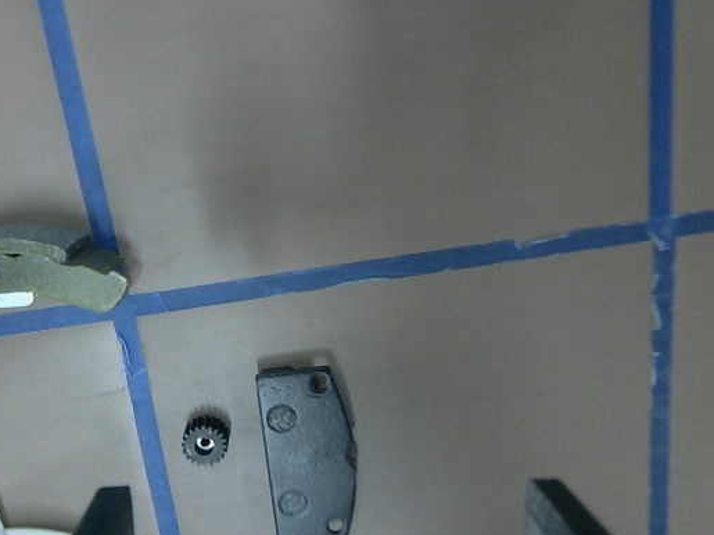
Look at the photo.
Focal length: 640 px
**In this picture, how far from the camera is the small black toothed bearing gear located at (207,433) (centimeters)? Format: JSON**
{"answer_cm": 29.2}

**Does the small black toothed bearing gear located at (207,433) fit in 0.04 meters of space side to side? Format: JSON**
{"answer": true}

